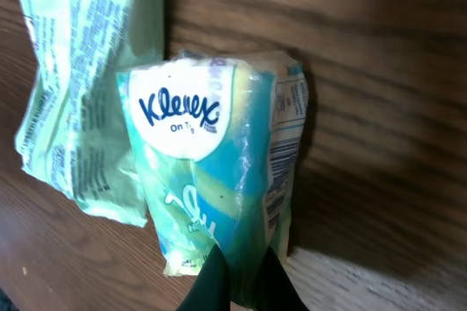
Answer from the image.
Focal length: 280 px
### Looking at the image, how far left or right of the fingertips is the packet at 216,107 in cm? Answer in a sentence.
The side-to-side move that centers the gripper on the packet at 216,107 is 0.9 centimetres to the left.

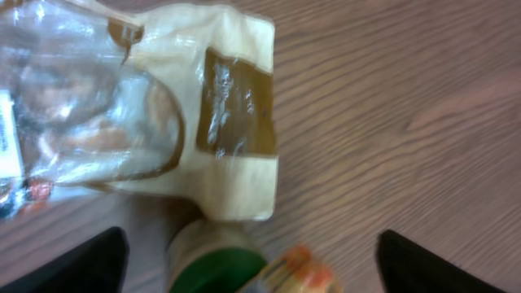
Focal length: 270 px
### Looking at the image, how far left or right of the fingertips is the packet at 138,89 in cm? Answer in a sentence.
The side-to-side move that centers the gripper on the packet at 138,89 is 7.8 centimetres to the left.

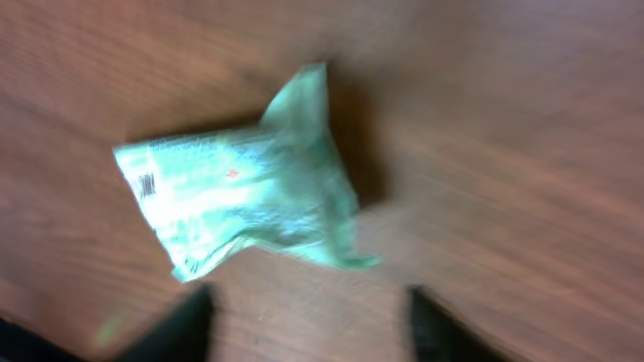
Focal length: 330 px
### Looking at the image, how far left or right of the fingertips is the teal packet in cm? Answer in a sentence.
The side-to-side move that centers the gripper on the teal packet is 3.0 centimetres to the left.

